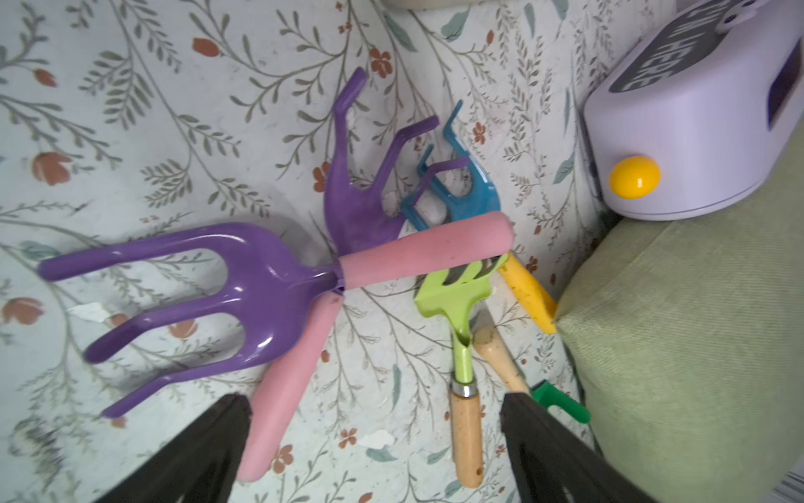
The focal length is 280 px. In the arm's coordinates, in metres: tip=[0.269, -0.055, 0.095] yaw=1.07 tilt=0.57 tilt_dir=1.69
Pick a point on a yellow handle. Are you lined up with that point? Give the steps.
Yellow handle: at (534, 299)
Spot straight below the gripper: (326, 332)
Error right in the image ≈ 0.178 m
Error up in the image ≈ -0.011 m (measured parallel to the ground, though from here the point appears above the landing spot)
Image right, in the arm's axes = (cos(yaw), sin(yaw)) = (cos(1.07), sin(1.07)) = (0.480, 0.877)
Image up, in the arm's axes = (-sin(yaw), cos(yaw)) = (-0.877, 0.480)
Move = error right × image right + error up × image up = 0.178 × (0.480, 0.877) + (-0.011) × (-0.877, 0.480) = (0.095, 0.151) m
Goal = tip + move = (0.269, -0.055) + (0.095, 0.151) = (0.364, 0.096) m
Distance to move = √(0.095² + 0.151²) = 0.178 m
Lined up (within 0.02 m)? 0.178 ≥ 0.02, so no
